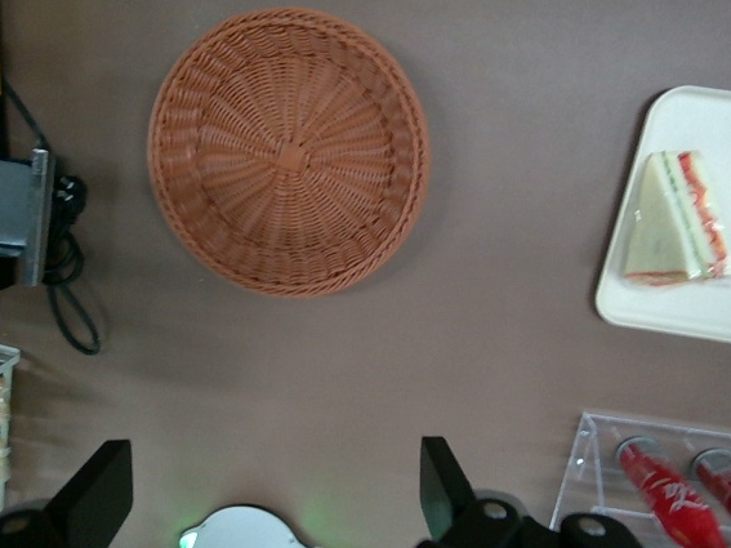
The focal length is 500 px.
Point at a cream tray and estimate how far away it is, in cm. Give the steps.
Pixel: (707, 123)
Edges: (674, 334), (705, 87)
Size in pixels = √((705 - 674)² + (334 - 87)²) = 249 px
True size ≈ 27.4 cm
Distance from the camera = focal length · true size / size in pixels = 500 · 27.4 / 249 = 55.0 cm
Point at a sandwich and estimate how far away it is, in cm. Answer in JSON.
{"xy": [674, 218], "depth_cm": 48.5}
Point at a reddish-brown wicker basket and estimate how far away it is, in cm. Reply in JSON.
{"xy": [288, 150], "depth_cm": 54.8}
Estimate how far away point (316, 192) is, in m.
0.559
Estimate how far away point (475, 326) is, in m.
0.601
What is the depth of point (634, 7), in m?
0.501
